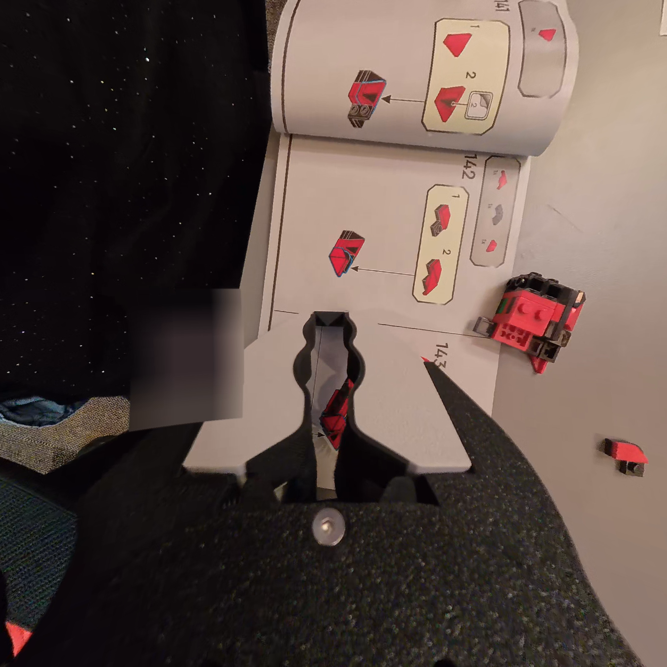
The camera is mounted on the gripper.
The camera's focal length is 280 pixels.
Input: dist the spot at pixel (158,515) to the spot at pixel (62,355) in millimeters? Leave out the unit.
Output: 197
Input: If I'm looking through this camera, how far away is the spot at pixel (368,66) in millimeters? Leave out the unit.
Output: 121
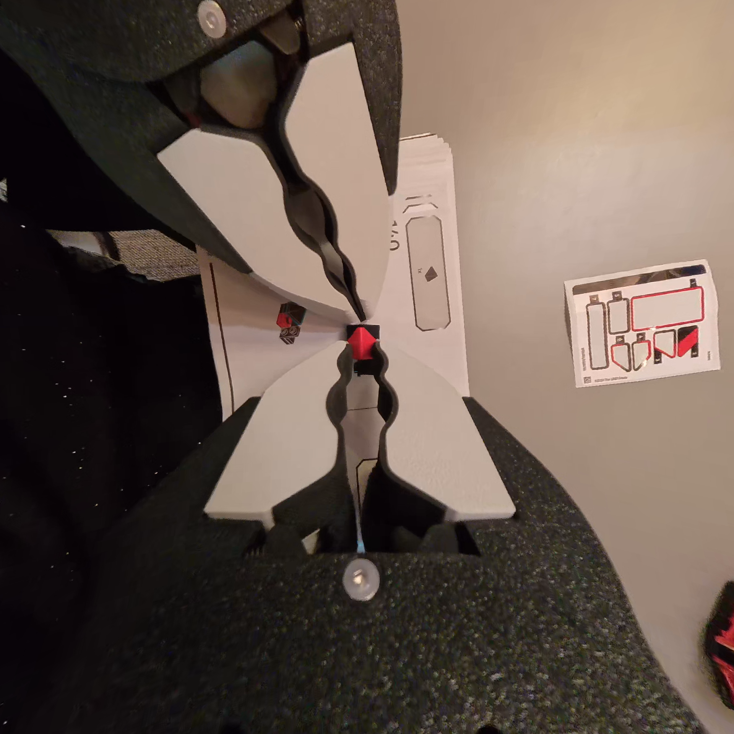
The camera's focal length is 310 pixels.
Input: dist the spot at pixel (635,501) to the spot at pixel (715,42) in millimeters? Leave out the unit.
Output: 216
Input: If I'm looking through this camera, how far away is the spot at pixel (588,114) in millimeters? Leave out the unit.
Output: 145
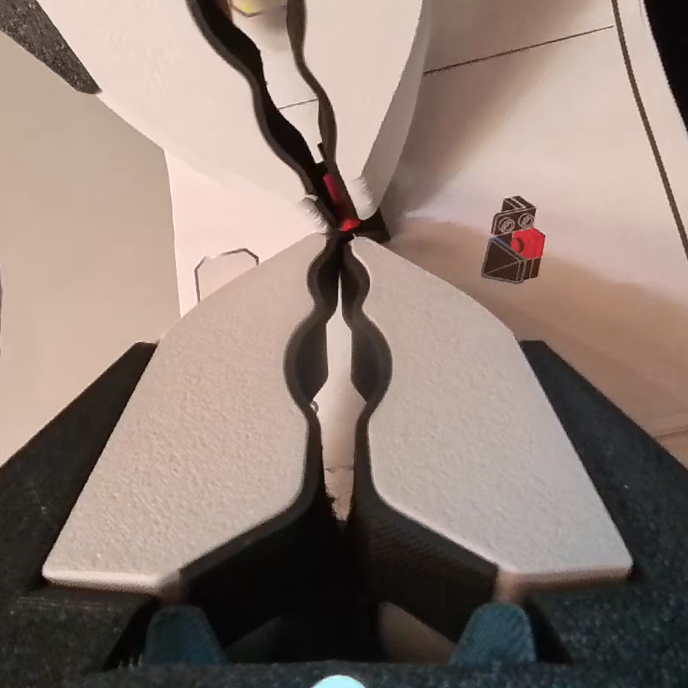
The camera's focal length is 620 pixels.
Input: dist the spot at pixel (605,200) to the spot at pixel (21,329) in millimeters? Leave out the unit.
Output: 156
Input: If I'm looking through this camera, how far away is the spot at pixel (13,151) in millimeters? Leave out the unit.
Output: 178
